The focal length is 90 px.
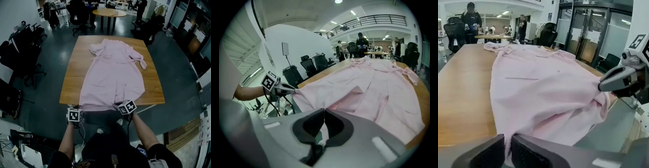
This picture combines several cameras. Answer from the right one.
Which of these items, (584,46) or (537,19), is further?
(537,19)

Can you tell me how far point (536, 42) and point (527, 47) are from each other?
1.173m

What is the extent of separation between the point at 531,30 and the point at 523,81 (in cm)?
645.2

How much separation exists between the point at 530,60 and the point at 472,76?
0.319 meters

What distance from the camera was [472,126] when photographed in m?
0.116

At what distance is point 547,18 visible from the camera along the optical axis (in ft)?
16.225

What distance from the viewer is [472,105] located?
0.492ft

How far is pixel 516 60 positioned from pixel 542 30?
1516 millimetres

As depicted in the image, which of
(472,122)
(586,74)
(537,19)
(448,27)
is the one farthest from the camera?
(537,19)

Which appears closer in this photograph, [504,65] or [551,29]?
[504,65]

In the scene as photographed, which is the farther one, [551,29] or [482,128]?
[551,29]

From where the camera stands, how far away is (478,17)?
1695mm

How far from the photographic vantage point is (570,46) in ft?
15.072

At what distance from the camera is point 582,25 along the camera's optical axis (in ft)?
12.763

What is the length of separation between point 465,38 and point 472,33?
0.828 feet

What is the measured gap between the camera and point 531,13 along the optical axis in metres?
5.896

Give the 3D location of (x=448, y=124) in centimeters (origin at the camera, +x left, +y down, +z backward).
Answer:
(15.7, 7.3, -9.3)

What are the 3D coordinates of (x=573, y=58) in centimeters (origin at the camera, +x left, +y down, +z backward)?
(-24.2, -19.7, -76.6)

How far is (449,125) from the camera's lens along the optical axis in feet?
0.308

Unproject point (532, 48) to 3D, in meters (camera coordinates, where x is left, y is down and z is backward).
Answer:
(0.080, -0.299, -0.774)

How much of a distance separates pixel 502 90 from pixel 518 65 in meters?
0.213

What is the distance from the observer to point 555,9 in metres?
4.448

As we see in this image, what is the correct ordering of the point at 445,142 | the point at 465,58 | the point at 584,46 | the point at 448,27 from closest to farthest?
the point at 445,142 < the point at 465,58 < the point at 448,27 < the point at 584,46
